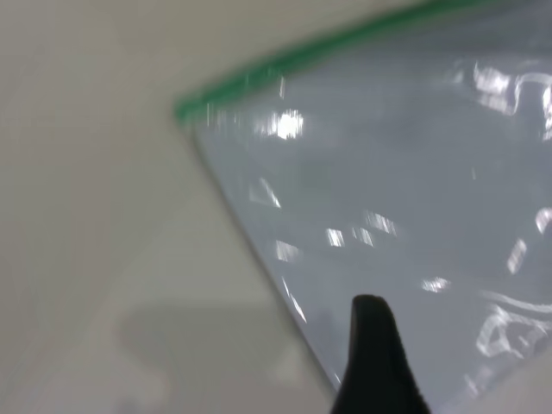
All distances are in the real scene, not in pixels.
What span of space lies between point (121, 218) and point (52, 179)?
0.048 meters

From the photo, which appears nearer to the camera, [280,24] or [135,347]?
[135,347]

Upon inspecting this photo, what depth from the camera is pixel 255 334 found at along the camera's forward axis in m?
0.323

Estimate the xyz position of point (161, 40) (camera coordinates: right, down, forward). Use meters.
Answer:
(-0.079, -0.115, 0.352)

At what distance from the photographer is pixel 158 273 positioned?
0.324 m

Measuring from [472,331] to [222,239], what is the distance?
169 millimetres

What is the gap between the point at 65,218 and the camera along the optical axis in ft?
1.063

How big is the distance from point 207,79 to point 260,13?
0.201 feet

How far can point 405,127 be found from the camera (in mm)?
358

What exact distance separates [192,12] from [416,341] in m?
0.261

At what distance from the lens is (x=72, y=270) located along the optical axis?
1.046 feet

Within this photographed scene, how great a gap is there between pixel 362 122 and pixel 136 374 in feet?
0.701

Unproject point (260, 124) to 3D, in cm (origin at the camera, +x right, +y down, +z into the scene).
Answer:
(-1.4, -5.9, 34.9)

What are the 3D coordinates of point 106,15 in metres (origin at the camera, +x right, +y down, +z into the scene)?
(-0.115, -0.130, 0.351)

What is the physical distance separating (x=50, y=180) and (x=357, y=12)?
0.764ft

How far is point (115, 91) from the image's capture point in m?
0.342

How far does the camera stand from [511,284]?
346 mm

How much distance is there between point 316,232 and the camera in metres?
0.338

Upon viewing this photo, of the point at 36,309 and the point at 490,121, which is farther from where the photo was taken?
the point at 490,121

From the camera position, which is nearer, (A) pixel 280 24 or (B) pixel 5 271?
(B) pixel 5 271

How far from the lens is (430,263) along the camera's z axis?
1.123 ft
